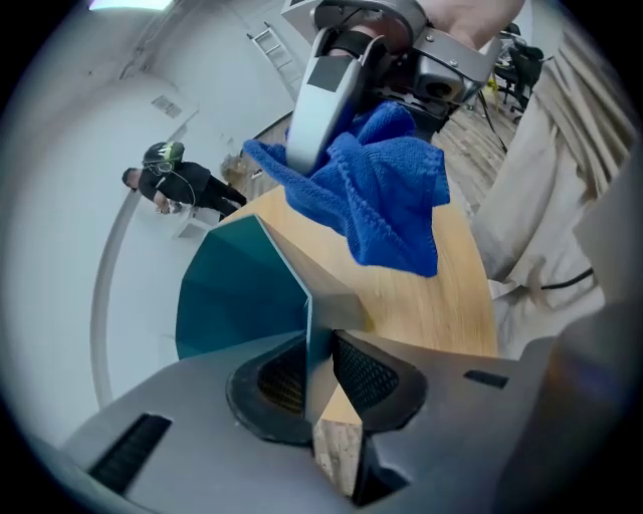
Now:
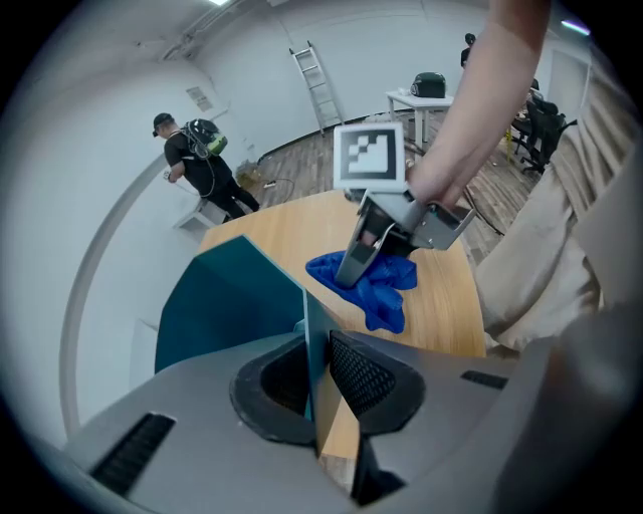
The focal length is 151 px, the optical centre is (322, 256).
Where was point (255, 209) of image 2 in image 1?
[244, 203]
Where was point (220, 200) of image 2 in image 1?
[208, 203]
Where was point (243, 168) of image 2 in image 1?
[226, 163]
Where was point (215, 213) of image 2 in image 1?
[209, 215]
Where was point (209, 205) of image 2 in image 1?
[201, 209]
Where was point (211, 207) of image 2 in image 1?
[203, 210]
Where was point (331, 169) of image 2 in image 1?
hidden
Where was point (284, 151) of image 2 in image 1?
[265, 137]
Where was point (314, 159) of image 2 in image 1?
hidden
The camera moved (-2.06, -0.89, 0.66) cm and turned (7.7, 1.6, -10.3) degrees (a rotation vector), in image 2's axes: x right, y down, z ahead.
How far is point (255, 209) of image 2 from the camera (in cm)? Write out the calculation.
Same point in image 1: (244, 203)
Lens distortion: too large to triangulate
Estimated depth ~ 214.5 cm
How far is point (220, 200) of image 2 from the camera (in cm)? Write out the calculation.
Same point in image 1: (208, 203)
Lens distortion: too large to triangulate
Estimated depth ~ 151.0 cm
